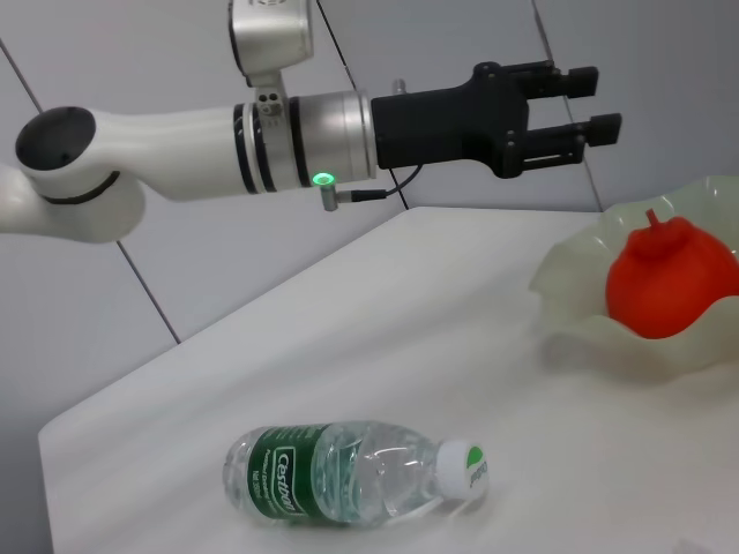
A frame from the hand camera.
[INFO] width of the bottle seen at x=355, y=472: 59 mm.
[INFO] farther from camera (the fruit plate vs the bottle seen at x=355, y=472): The fruit plate.
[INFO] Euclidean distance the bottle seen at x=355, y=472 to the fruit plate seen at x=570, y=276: 233 mm.
